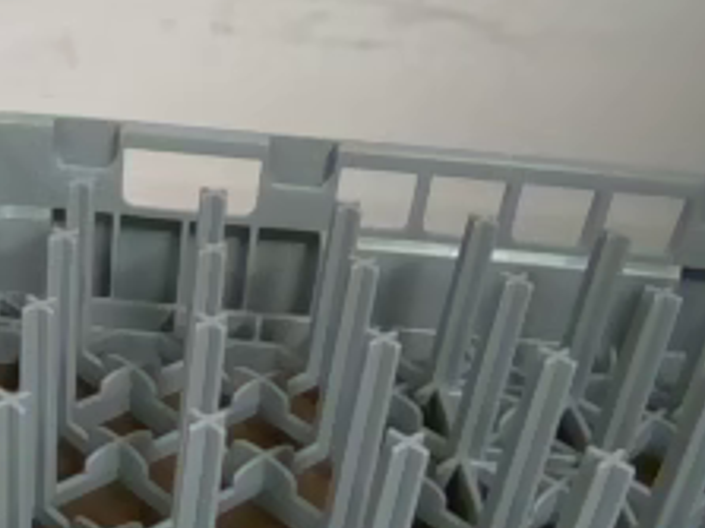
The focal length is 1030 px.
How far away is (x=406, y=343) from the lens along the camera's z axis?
480 mm

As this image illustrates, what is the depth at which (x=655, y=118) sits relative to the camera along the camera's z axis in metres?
0.65

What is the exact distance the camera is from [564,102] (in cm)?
63.4

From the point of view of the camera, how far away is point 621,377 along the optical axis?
1.424 feet

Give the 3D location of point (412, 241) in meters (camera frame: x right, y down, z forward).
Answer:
(0.024, -0.009, 0.479)

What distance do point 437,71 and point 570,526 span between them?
355mm

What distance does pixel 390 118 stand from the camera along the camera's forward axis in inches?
24.50

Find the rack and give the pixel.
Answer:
(387, 463)

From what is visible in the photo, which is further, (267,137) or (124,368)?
(267,137)

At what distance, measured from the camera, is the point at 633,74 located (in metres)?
0.63

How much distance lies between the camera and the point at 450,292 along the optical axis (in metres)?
0.46

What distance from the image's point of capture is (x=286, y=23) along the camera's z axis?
59.1cm

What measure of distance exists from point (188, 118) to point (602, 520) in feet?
1.23

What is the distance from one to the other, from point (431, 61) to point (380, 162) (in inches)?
6.15

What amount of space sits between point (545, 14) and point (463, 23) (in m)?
0.04

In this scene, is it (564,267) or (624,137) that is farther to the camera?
(624,137)

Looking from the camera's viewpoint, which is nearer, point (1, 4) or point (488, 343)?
point (488, 343)

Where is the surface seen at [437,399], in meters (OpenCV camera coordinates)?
(0.034, 0.058, 0.450)
